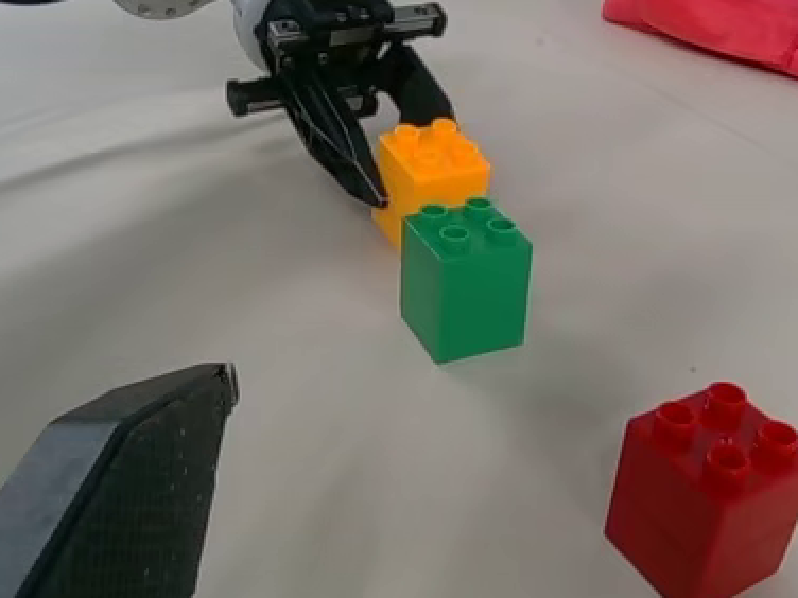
Would nudging the yellow cube located at (429,164) rightward in the camera's view give it more room from the red cube located at (714,476)?
=> no
Suppose one were moved onto the camera's line of sight to the other, both keeping their distances. Which of the yellow cube located at (429,164) or the red cube located at (714,476) would do the blocking?
=> the red cube
A curtain drawn across the picture starting from the right side would cover which first, the red cube located at (714,476) or the yellow cube located at (429,164)?
=> the red cube
If a photographer sorted just the yellow cube located at (429,164) and the red cube located at (714,476) into near and far layers, would the red cube located at (714,476) go in the foreground or the background?
=> the foreground
